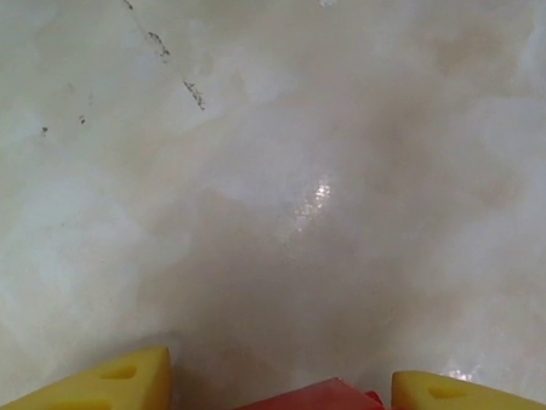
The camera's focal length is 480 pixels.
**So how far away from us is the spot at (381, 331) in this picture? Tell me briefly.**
Close to 4.1 inches.

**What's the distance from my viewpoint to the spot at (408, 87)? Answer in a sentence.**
That's 4.5 inches.

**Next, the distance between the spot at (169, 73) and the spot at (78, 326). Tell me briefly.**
Close to 2.3 inches.

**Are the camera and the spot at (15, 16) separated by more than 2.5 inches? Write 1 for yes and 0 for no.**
1

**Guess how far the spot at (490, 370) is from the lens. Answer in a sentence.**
It's 4.1 inches away.

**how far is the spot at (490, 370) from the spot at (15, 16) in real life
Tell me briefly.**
Estimated: 5.2 inches.

